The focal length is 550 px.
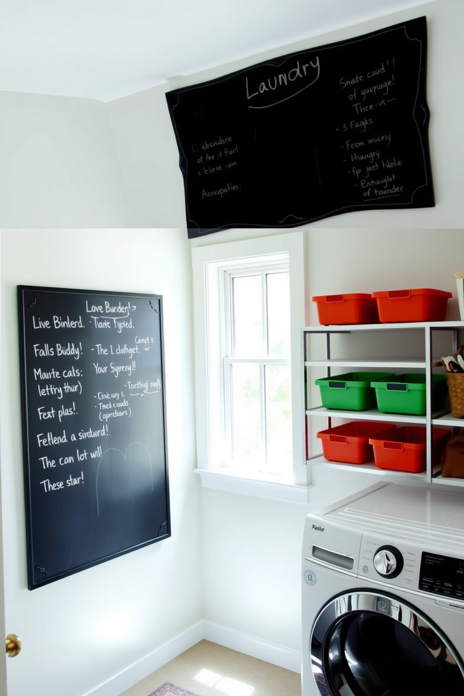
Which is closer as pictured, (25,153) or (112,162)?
(25,153)

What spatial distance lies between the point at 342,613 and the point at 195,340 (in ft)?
5.45

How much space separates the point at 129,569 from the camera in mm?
2641

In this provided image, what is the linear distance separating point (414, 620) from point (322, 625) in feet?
1.13

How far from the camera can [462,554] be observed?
1530 mm

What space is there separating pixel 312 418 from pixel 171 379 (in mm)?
780

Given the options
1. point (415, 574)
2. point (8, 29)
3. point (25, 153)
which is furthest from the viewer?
point (415, 574)

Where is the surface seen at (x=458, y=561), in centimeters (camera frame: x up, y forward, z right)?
(-59, 152, 63)

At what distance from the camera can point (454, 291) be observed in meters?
2.15

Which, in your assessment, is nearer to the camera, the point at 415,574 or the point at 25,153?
the point at 25,153

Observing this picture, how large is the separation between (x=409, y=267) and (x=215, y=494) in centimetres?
157

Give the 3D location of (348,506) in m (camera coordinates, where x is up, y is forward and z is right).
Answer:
(-0.57, 1.98, 0.42)

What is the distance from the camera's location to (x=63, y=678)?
2305mm

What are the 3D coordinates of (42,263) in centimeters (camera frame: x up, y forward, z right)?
(35, 227, -79)

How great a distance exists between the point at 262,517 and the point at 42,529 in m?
1.09

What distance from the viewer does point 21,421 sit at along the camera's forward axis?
217 cm

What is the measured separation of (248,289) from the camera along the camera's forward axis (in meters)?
2.95

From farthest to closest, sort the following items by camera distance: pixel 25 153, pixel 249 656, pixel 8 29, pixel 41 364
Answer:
1. pixel 249 656
2. pixel 41 364
3. pixel 25 153
4. pixel 8 29

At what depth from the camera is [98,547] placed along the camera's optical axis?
2.45m

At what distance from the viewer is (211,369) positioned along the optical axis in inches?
118

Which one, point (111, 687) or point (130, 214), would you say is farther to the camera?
point (111, 687)

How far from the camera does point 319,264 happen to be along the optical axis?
253 centimetres

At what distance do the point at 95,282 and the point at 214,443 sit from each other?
112cm
